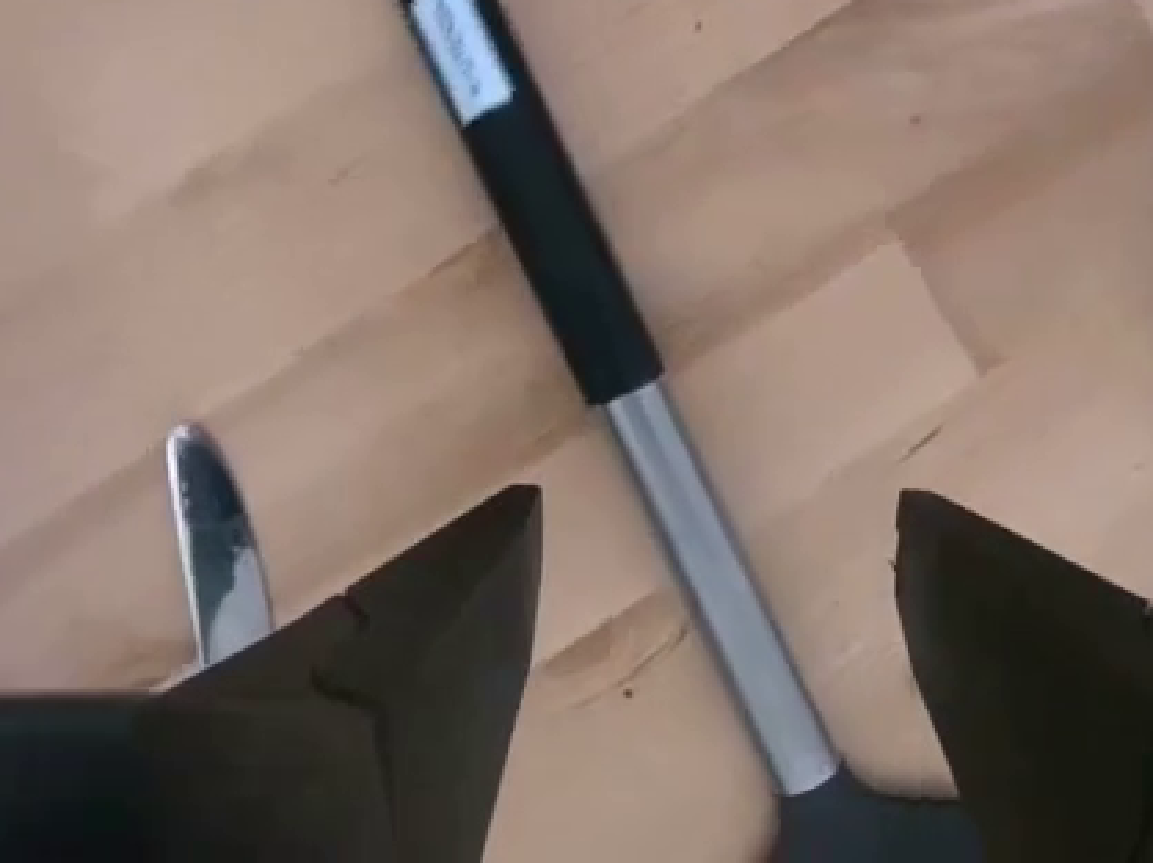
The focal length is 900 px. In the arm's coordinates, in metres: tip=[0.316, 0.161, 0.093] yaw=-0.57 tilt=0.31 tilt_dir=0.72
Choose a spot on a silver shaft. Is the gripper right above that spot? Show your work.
Silver shaft: at (685, 505)
Spot straight below the gripper: (663, 433)
Gap right in the image ≈ 0.004 m
Gap up in the image ≈ -0.016 m
Image right, in the arm's axes = (cos(yaw), sin(yaw)) = (cos(-0.57), sin(-0.57)) = (0.842, -0.540)
Image up, in the arm's axes = (-sin(yaw), cos(yaw)) = (0.540, 0.842)
Move = gap right · image right + gap up · image up = 0.004 · (0.842, -0.540) + (-0.016) · (0.540, 0.842) = (-0.005, -0.016) m
Goal = tip + move = (0.316, 0.161) + (-0.005, -0.016) = (0.311, 0.145) m
Distance to move = √((-0.005)² + (-0.016)²) = 0.017 m
Lined up (within 0.02 m)? 0.017 < 0.02, so yes
